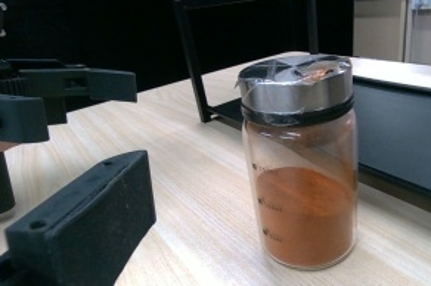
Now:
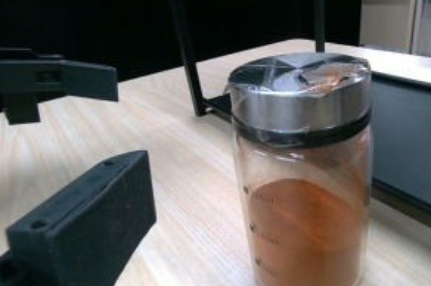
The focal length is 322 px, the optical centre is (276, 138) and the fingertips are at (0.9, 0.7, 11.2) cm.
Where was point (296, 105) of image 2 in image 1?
[293, 91]
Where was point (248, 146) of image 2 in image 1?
[255, 130]
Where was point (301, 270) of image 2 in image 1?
[302, 234]
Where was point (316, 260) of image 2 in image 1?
[314, 224]
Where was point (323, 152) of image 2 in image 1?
[316, 130]
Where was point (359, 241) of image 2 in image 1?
[350, 209]
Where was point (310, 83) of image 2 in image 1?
[303, 75]
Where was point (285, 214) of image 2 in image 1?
[287, 186]
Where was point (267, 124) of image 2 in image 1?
[271, 108]
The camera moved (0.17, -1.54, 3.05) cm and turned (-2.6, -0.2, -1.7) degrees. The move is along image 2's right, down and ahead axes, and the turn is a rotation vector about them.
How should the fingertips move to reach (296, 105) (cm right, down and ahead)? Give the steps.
In image 1: (293, 91)
Lens distortion: small
Corrected for the turn = (293, 91) rotated by (2.6, 0.2, 1.7) degrees = (296, 77)
Parallax in y = 77 - 105 = -28 px
Pixels from centre = 77 - 138 = -61 px
Depth = (focal length * move down - pixels from centre * move ahead) / parallax = (322 * (-1.54) - (-61) * 3.05) / (-28) = (-495.88 - (-186.05)) / (-28) = -309.83 / (-28) = 11.1 cm
Right of the camera = (x - centre x) * depth / focal length = (296 - 276) * 11.1 / 322 = 0.7 cm
Down from the camera = (y - centre y) * depth / focal length = (105 - 138) * 11.1 / 322 = -1.1 cm
Offset = (right, down, depth) - fingertips = (0.7, -1.1, 11.1) - (0.9, 0.7, 11.2) = (-0.2, -1.8, -0.1) cm
Between the fingers? maybe
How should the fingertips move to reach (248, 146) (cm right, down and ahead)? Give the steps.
In image 1: (255, 130)
Lens distortion: small
Corrected for the turn = (255, 130) rotated by (2.6, 0.2, 1.7) degrees = (257, 115)
Parallax in y = 115 - 146 = -31 px
Pixels from centre = 115 - 138 = -23 px
Depth = (focal length * move down - pixels from centre * move ahead) / parallax = (322 * (-1.54) - (-23) * 3.05) / (-31) = (-495.88 - (-70.15)) / (-31) = -425.73 / (-31) = 13.7 cm
Right of the camera = (x - centre x) * depth / focal length = (248 - 276) * 13.7 / 322 = -1.2 cm
Down from the camera = (y - centre y) * depth / focal length = (146 - 138) * 13.7 / 322 = 0.3 cm
Offset = (right, down, depth) - fingertips = (-1.2, 0.3, 13.7) - (0.9, 0.7, 11.2) = (-2.1, -0.4, 2.5) cm
Between the fingers? no
